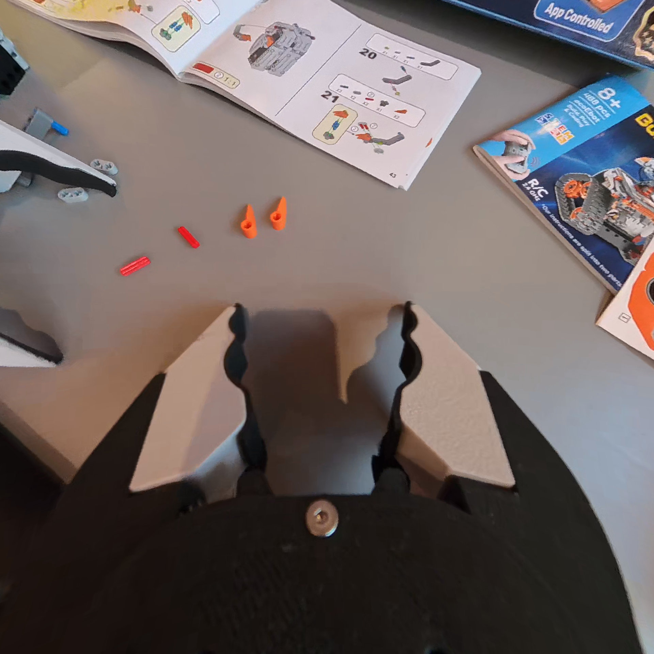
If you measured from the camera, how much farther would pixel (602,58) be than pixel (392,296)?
0.052 m
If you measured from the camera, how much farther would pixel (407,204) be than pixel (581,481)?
0.043 m
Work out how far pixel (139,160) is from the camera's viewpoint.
0.181 m
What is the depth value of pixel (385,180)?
0.175 m
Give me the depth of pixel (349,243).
0.164 m
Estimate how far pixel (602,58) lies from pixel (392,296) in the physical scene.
0.257 m
